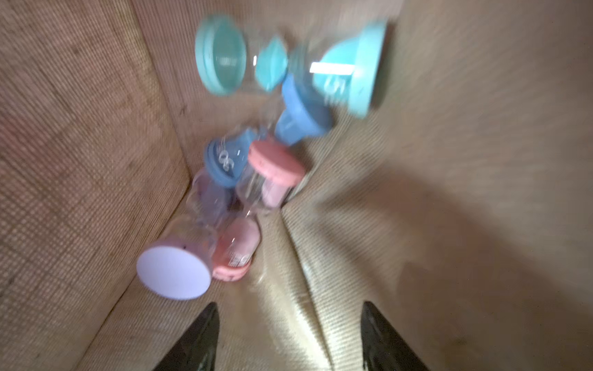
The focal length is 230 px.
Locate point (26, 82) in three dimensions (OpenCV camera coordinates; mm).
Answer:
(-135, -48, 109)

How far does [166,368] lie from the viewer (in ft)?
0.21

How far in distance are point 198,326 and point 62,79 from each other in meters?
0.15

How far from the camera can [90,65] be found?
13.5 centimetres

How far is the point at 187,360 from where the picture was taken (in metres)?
0.07

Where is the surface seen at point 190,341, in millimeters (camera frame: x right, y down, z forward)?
(-34, 46, 72)

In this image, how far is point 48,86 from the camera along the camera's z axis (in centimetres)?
11.7

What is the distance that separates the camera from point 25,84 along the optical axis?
10.9cm

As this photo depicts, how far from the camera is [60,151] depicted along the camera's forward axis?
0.13m

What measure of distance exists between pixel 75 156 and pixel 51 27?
65mm

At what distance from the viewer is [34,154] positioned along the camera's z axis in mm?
117

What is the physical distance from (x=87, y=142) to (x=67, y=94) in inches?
1.08

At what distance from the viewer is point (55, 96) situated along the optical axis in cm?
12.1

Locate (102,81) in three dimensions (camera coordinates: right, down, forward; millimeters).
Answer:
(-126, -63, 144)

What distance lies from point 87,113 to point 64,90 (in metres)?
0.02

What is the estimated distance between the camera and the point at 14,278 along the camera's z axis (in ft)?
0.39
